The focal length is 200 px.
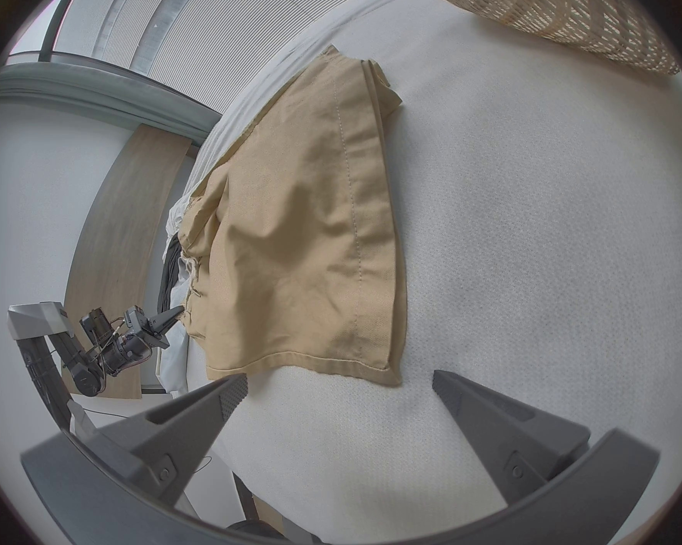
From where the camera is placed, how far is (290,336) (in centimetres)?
14.0

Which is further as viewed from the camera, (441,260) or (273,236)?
(273,236)

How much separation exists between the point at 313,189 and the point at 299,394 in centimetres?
14.0

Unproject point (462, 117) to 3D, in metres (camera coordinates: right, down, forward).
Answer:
(0.070, -0.089, 0.087)

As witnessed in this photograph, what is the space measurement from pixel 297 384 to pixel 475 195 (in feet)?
0.54

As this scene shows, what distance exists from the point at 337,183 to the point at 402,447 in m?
0.14

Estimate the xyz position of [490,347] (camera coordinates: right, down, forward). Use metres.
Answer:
(0.063, 0.031, 0.069)

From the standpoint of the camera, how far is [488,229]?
0.251 feet

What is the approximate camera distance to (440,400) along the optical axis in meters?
0.08

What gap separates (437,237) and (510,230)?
0.113 ft

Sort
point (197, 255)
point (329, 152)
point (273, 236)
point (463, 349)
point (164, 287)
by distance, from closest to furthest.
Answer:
point (463, 349) → point (329, 152) → point (273, 236) → point (197, 255) → point (164, 287)

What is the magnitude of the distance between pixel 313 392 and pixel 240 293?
0.09 m

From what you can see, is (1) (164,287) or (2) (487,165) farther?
(1) (164,287)

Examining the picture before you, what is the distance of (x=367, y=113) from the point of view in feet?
0.28

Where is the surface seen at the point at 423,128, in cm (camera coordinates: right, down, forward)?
(5.2, -9.1, 10.4)

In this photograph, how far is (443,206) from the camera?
0.09m

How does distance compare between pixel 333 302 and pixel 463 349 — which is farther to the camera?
pixel 333 302

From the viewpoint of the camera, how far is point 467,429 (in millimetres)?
57

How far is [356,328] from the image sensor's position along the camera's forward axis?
10.1cm

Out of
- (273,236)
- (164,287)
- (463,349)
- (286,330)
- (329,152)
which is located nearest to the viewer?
(463,349)

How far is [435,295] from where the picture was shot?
8.9 centimetres

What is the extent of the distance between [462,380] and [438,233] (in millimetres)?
67

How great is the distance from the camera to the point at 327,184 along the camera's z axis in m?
0.10
